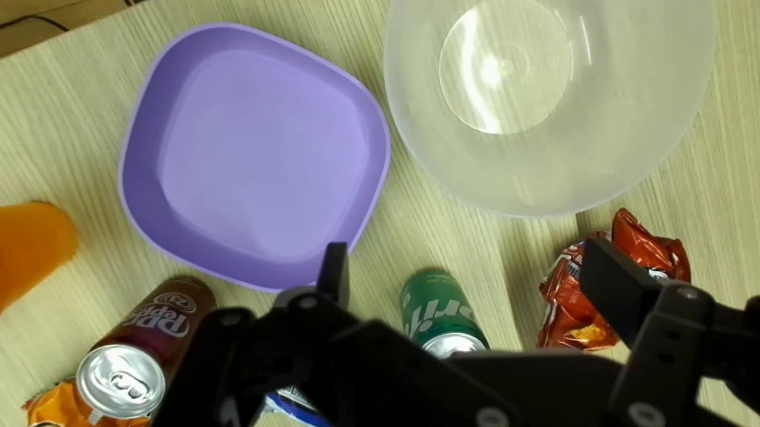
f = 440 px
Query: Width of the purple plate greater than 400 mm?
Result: Nope
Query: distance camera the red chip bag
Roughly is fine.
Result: 336 mm
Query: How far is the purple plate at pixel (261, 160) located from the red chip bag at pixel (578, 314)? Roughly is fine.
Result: 275 mm
